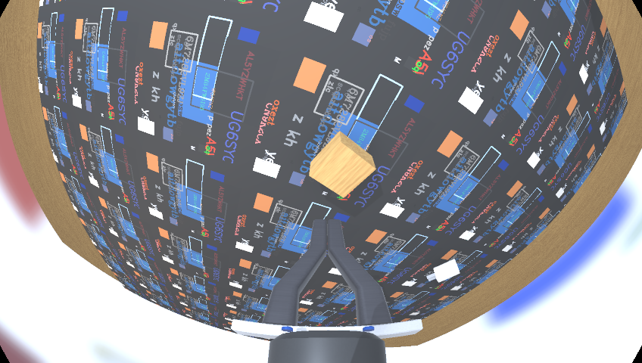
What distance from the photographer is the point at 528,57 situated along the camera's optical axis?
14.0 cm

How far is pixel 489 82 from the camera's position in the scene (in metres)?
0.166

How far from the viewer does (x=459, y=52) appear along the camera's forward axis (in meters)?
0.154

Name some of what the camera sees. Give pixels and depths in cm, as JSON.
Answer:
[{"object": "block", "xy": [341, 165], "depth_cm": 20.5}, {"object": "charger", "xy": [444, 271], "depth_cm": 33.8}]

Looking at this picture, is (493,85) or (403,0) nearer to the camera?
(403,0)

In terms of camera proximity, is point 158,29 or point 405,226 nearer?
point 158,29

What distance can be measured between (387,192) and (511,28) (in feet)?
0.775

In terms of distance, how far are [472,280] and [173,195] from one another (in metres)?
0.626

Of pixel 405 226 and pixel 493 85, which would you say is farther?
pixel 405 226

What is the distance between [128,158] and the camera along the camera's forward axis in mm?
232

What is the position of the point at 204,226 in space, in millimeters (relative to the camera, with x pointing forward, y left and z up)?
(305, 178, -68)

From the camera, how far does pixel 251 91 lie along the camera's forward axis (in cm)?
18.7

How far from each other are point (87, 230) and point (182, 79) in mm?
604

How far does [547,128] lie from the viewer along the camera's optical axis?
184 mm

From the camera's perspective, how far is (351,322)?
54.6 centimetres

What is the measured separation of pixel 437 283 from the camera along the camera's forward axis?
40.4 cm

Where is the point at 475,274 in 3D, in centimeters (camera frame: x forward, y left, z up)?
(39.6, -35.1, -21.3)

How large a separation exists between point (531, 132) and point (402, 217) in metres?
0.214
